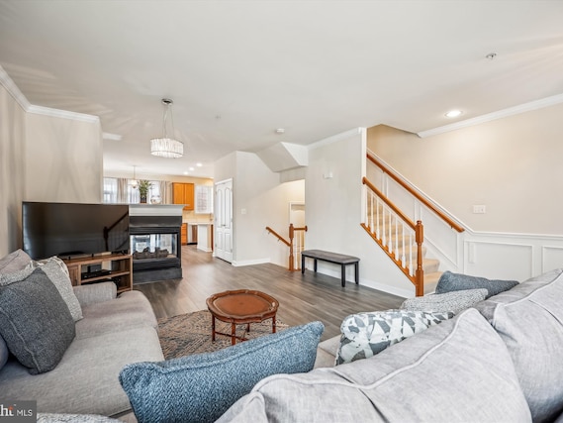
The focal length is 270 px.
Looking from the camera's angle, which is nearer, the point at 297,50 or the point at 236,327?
the point at 297,50

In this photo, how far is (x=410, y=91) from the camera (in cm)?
294

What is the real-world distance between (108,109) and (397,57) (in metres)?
3.45

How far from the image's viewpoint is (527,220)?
333cm

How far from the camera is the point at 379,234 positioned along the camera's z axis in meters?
4.03

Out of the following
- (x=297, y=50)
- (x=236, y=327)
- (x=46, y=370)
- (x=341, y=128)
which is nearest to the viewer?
(x=46, y=370)

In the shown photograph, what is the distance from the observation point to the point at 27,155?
333 cm

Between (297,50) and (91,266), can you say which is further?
(91,266)

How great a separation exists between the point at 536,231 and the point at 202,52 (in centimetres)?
428

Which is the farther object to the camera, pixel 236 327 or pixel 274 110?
pixel 274 110

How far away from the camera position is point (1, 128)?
264 cm

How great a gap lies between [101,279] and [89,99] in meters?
2.22

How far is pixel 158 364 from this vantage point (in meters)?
0.54

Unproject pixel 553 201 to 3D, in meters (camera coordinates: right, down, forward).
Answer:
(3.25, -0.12, 3.12)

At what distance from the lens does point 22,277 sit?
1426 mm

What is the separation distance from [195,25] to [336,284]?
372 cm

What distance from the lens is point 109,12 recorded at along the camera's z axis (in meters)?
1.79

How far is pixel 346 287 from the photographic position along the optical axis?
160 inches

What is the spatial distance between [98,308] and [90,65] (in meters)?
2.13

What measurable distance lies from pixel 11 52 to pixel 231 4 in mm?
1979

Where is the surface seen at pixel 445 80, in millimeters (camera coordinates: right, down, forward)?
(1688, -1340, 2696)

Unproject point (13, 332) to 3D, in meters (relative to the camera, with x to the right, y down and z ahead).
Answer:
(-1.13, 0.51, 1.14)

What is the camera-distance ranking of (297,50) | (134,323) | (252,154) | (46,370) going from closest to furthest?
(46,370) → (134,323) → (297,50) → (252,154)
